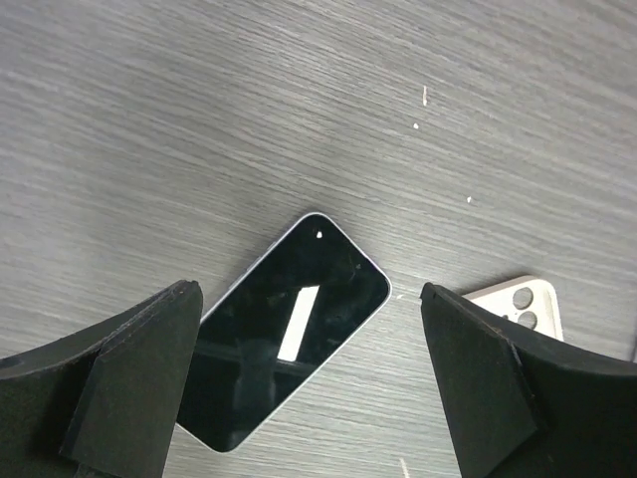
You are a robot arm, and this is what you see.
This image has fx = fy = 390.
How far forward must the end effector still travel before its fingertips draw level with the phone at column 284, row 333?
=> 2.2 cm
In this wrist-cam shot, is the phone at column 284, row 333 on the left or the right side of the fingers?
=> Left
